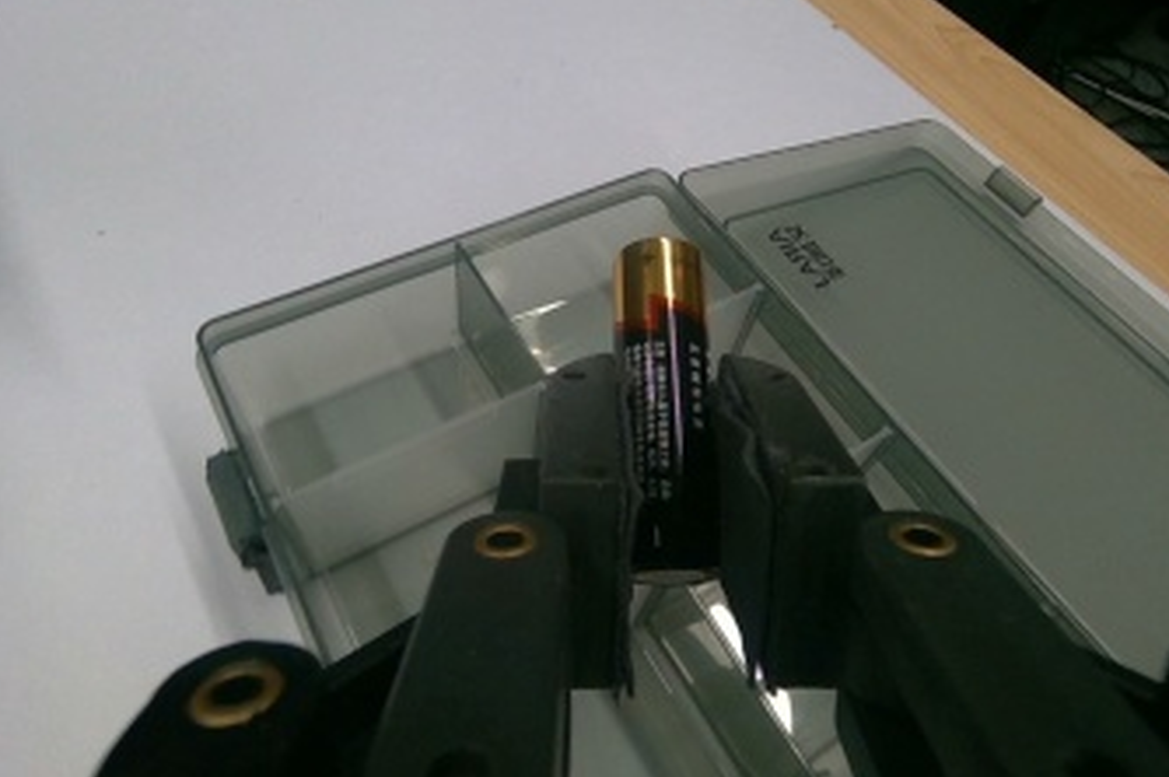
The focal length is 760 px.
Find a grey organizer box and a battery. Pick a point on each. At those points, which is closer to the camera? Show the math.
Grey organizer box: at (1041, 414), depth ≈ 23.1 cm
Battery: at (659, 344), depth ≈ 9.2 cm
Comparison: 9.2 < 23.1
Closer: battery
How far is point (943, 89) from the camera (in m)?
0.362
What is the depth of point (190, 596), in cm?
17.9
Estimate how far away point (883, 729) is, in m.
0.066
